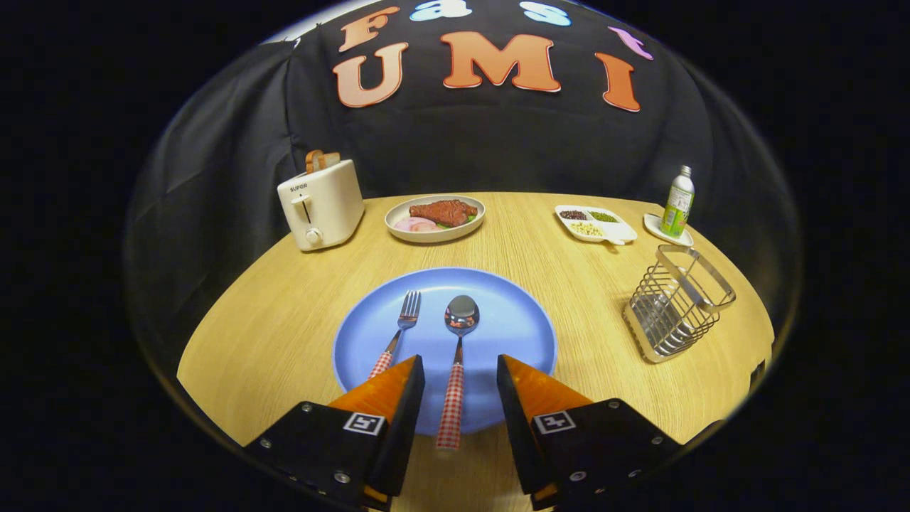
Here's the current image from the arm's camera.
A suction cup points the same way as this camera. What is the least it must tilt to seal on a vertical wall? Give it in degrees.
34
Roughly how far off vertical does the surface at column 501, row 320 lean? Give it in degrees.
85
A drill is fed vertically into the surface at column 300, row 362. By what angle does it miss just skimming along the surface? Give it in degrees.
90
